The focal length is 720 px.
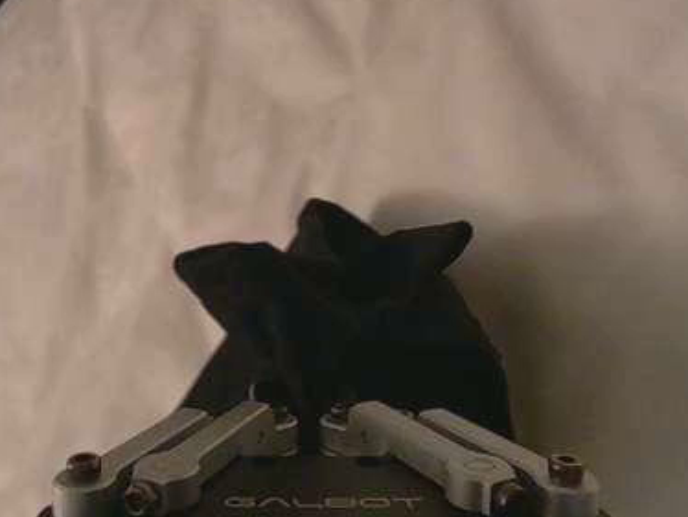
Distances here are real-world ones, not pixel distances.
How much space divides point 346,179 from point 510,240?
4.17 inches

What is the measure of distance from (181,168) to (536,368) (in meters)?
0.311

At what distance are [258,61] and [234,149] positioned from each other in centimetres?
7.3

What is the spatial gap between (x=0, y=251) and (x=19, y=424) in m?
0.211

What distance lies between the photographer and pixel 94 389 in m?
0.439

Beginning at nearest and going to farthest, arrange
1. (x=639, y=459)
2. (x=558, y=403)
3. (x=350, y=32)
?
(x=639, y=459), (x=558, y=403), (x=350, y=32)

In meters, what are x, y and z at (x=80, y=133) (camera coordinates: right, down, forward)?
(-0.236, -0.112, 0.621)

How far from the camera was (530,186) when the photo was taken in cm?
28.4

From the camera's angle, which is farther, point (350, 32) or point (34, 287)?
point (34, 287)

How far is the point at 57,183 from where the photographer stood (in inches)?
24.15

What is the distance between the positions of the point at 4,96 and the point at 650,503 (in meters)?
0.923

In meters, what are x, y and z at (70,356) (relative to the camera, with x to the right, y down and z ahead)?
(-0.190, 0.068, 0.487)

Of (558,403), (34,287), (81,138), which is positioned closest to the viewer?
(558,403)

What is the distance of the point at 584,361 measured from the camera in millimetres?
243

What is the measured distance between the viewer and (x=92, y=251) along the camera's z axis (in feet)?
1.720

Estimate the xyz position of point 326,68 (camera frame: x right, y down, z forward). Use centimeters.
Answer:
(-1.1, -11.4, 43.1)

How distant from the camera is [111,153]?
57.1 cm

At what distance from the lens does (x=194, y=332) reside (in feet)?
1.293

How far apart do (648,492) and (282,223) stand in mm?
221

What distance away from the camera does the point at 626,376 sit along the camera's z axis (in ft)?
0.764

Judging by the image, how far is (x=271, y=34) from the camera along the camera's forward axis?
490 mm

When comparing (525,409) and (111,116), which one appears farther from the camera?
(111,116)

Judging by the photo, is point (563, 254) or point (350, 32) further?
point (350, 32)
